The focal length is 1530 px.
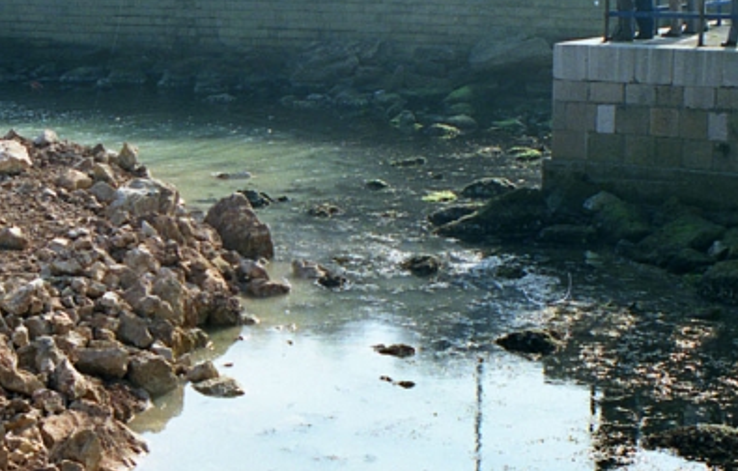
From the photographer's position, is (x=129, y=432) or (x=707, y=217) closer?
(x=129, y=432)

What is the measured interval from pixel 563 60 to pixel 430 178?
11.4 ft

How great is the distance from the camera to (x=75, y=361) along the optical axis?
33.1 ft

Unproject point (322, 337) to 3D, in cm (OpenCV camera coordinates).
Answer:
(-37, 80, 1205)

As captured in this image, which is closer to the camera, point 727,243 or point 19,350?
point 19,350

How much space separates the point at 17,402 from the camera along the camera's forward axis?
894 centimetres

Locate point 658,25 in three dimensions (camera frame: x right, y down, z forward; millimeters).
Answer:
(3234, -2351, 17265)

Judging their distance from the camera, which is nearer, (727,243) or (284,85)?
(727,243)

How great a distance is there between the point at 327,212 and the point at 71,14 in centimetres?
1759

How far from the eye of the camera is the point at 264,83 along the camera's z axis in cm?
2889

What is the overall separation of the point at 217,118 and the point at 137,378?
51.6ft

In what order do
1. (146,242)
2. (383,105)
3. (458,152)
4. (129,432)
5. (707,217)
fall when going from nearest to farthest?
(129,432), (146,242), (707,217), (458,152), (383,105)

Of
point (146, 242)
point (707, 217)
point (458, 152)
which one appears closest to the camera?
point (146, 242)

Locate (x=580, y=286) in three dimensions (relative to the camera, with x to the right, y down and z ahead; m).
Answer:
(1.87, 0.46, 13.65)

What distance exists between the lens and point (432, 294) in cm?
1344

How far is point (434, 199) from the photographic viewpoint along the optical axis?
695 inches

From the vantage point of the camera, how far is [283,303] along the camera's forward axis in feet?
42.7

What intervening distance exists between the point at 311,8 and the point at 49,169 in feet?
48.7

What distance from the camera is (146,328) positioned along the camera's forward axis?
35.9 feet

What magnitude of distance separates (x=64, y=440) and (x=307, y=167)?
40.4 ft

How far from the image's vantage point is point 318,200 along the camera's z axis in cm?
1787

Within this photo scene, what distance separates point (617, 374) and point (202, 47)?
21.0m

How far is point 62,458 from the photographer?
8182mm
